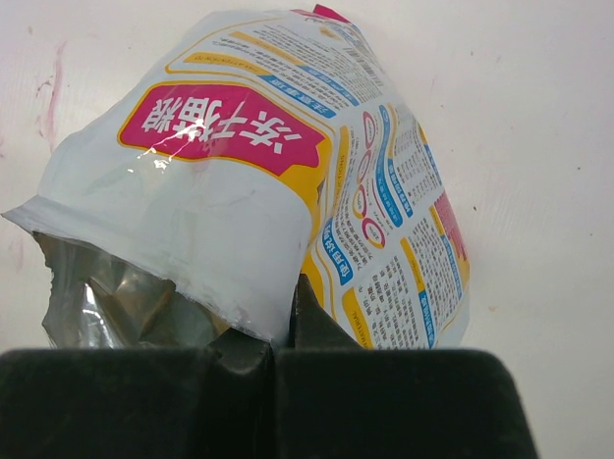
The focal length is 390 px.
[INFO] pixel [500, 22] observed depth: 389 millimeters
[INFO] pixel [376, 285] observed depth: 194 millimeters
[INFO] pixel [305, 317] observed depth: 99 millimeters
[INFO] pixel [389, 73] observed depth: 394 millimeters
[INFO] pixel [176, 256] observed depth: 117 millimeters
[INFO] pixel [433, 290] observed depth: 243 millimeters
